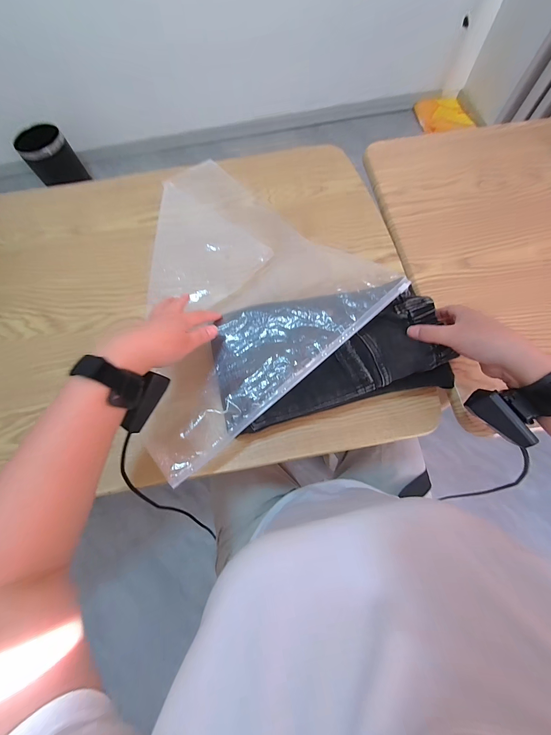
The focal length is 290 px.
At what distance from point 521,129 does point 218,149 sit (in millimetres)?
1801

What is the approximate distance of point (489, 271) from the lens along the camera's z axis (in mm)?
447

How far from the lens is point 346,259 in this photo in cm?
47.3

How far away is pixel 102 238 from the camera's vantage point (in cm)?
52.4

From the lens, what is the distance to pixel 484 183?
1.719ft

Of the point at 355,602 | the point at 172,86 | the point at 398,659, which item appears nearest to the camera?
the point at 398,659

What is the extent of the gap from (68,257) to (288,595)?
1.997ft

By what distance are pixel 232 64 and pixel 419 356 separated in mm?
2077

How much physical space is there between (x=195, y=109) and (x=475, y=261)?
2008 millimetres

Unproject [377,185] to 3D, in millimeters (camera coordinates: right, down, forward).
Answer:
(194, -347, 543)

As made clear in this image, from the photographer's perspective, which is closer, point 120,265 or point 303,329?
point 303,329

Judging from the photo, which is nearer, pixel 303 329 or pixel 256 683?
pixel 256 683

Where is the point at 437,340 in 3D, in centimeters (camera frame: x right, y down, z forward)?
(19.4, -3.2, 34.3)

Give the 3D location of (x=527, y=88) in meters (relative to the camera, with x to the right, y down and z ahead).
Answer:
(1.048, -1.162, 1.188)

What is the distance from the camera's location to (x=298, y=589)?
20.9cm

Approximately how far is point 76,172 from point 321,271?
1.853 meters

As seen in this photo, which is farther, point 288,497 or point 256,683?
point 288,497

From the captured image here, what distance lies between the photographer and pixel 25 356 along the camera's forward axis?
1.443ft

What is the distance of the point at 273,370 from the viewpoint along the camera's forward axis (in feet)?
1.207

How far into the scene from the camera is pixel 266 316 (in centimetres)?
39.5

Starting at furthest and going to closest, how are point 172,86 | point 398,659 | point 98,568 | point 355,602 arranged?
point 172,86 → point 98,568 → point 355,602 → point 398,659

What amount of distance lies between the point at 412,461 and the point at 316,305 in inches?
15.33

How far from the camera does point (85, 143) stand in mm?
1756
